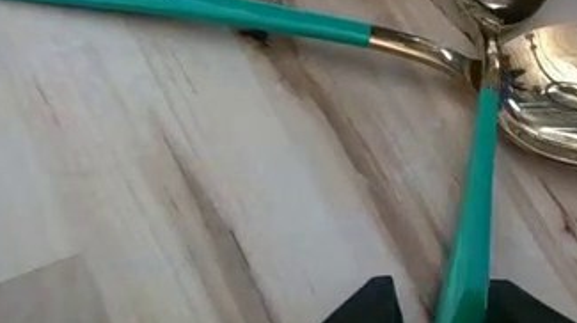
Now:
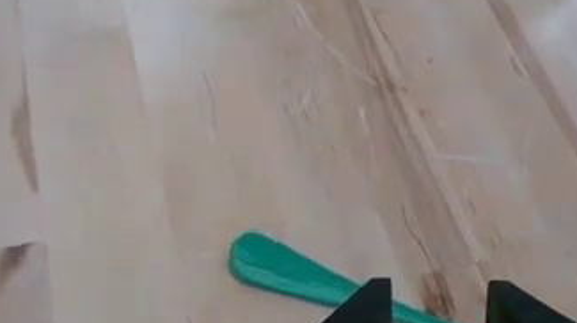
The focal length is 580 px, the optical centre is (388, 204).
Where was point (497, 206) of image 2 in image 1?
out of view
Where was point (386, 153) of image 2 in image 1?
out of view
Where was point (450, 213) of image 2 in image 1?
out of view
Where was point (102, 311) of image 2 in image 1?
out of view
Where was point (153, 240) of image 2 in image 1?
out of view
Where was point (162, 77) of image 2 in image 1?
out of view
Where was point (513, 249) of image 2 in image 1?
out of view
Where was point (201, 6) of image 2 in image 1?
out of view
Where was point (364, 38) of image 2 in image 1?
out of view
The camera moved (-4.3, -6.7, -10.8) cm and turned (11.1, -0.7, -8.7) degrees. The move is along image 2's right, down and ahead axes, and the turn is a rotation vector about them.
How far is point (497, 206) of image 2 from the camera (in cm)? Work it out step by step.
Match in image 1: out of view, so can't triangulate
Depth by eye ≈ 28.9 cm
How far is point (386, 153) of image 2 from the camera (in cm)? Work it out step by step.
Match in image 1: out of view, so can't triangulate
Depth by eye ≈ 28.2 cm
